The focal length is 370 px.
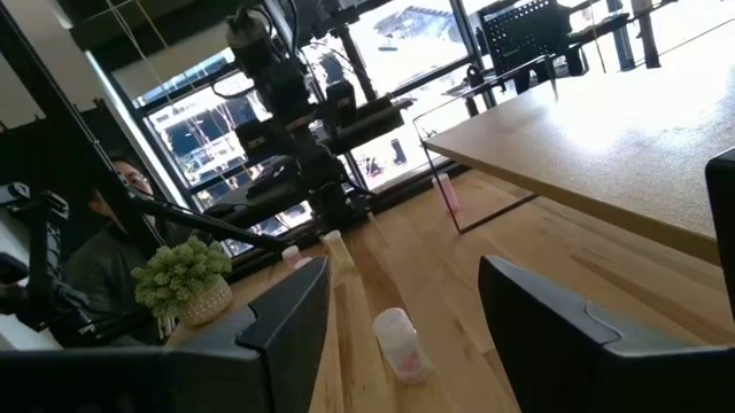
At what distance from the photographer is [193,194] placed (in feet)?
10.94

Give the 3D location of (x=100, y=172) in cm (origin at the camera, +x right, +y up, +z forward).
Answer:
(-49.6, 6.3, 66.4)

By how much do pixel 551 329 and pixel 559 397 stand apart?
0.01 meters

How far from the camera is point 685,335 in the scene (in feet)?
0.85

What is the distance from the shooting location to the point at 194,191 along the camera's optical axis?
3332mm

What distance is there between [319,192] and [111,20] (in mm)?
3104

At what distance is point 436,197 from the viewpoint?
2.329 ft

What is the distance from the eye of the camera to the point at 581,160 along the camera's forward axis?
240 mm

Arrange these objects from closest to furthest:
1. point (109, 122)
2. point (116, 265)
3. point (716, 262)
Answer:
point (716, 262), point (116, 265), point (109, 122)

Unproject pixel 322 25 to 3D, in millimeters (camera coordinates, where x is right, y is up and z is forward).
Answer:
(-238, 802, 1637)

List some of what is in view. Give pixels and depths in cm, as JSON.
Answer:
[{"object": "person", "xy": [101, 266], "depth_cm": 112.1}, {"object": "bottle", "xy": [400, 342], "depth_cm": 31.4}]

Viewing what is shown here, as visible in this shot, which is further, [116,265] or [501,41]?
[501,41]

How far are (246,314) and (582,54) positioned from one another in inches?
126.91

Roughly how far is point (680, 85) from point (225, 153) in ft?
11.21

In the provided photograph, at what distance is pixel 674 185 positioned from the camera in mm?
172

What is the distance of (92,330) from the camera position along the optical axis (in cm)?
76.8

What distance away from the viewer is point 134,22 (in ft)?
9.38

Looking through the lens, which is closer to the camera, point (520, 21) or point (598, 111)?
point (598, 111)
